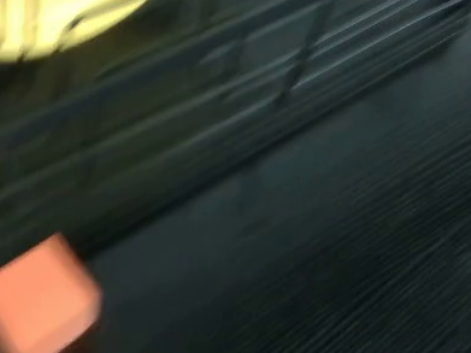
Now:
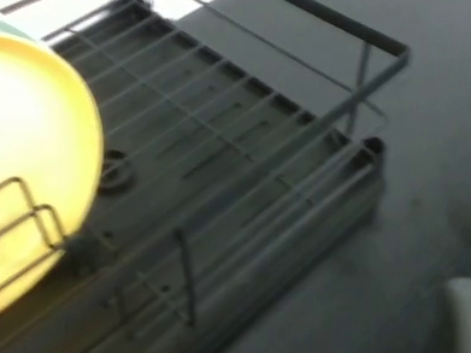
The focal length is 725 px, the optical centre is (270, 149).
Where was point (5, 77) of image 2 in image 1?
out of view
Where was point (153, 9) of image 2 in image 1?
out of view
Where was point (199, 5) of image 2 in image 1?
out of view
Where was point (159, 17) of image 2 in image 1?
out of view
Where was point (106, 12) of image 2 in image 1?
out of view
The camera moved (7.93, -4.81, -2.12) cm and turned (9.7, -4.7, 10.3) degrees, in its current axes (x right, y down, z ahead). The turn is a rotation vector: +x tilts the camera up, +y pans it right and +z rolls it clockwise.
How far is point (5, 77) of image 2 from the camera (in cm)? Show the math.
Same point in image 1: out of view, so can't triangulate
Depth by eye: about 41.9 cm
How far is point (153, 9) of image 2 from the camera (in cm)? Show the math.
Same point in image 1: out of view, so can't triangulate
Depth by eye: about 70.8 cm
